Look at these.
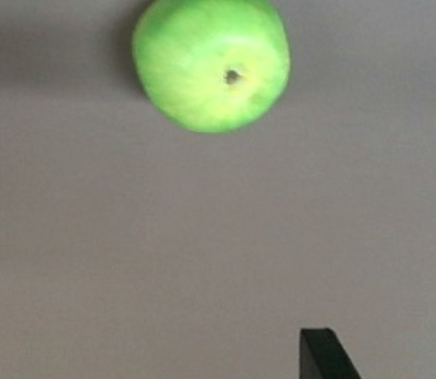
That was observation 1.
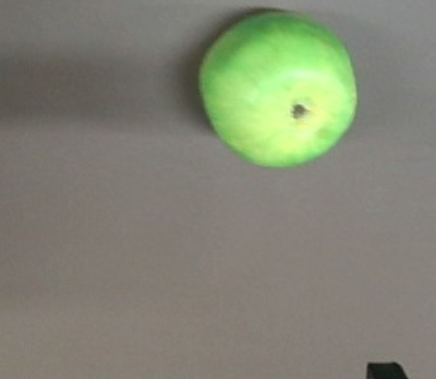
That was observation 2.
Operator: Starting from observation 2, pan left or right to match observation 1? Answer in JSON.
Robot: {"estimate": "right"}
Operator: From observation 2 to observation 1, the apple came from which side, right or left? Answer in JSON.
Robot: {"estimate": "right"}
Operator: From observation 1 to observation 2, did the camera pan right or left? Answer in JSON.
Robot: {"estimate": "left"}
